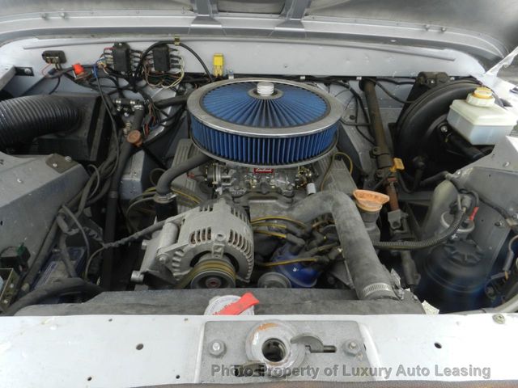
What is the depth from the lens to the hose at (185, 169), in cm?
78.4
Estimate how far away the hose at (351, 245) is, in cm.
58.6
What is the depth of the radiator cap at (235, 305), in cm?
42.1
